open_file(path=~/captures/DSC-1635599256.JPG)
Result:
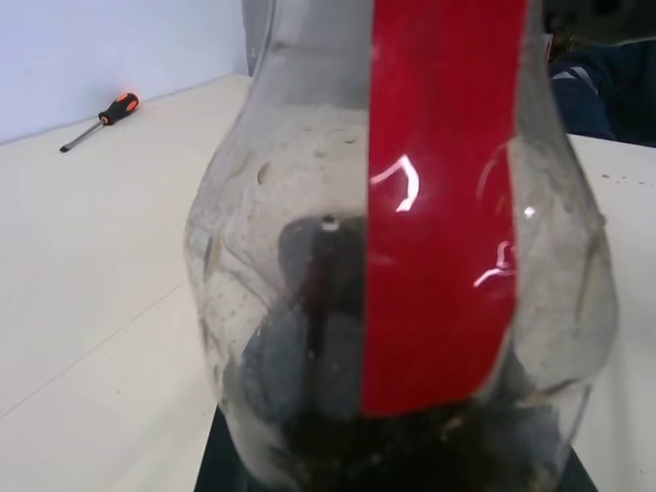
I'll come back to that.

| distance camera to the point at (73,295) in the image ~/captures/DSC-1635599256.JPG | 28.1 centimeters |
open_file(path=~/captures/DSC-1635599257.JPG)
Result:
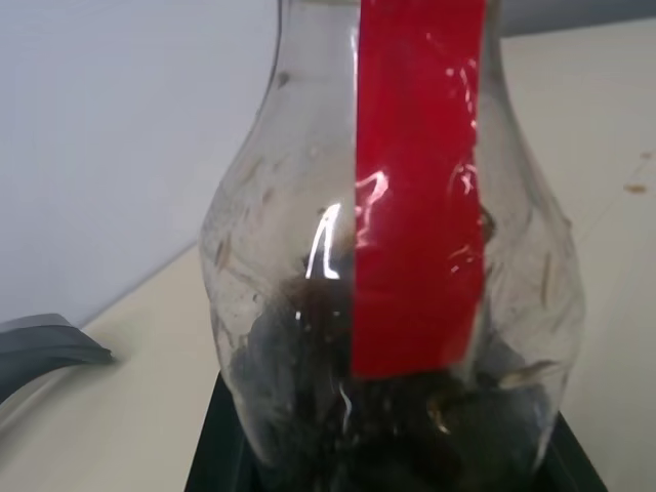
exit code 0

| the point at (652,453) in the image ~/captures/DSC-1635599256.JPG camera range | 19.9 centimeters |
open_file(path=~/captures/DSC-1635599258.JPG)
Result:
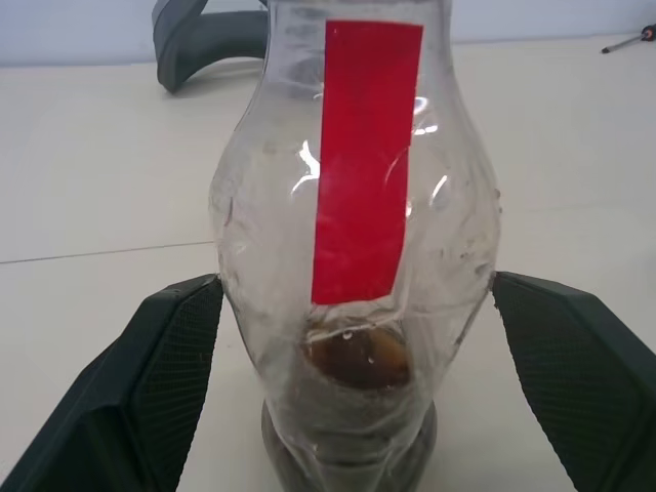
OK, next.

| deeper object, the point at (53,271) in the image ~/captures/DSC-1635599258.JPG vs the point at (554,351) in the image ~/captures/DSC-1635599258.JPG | the point at (53,271) in the image ~/captures/DSC-1635599258.JPG |
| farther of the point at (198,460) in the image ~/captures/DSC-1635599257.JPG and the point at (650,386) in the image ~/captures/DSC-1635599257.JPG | the point at (650,386) in the image ~/captures/DSC-1635599257.JPG |
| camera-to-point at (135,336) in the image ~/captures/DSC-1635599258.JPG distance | 6.7 centimeters |
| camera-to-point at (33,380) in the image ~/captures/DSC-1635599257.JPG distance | 40.6 centimeters |
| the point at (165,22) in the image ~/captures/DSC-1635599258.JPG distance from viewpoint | 37.5 centimeters |
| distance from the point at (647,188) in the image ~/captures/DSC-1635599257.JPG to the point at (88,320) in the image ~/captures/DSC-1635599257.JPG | 56.3 centimeters |
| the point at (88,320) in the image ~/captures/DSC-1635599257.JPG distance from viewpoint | 46.2 centimeters |
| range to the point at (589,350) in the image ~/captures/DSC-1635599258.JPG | 6.7 centimeters |
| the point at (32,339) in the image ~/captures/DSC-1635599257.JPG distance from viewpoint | 34.8 centimeters |
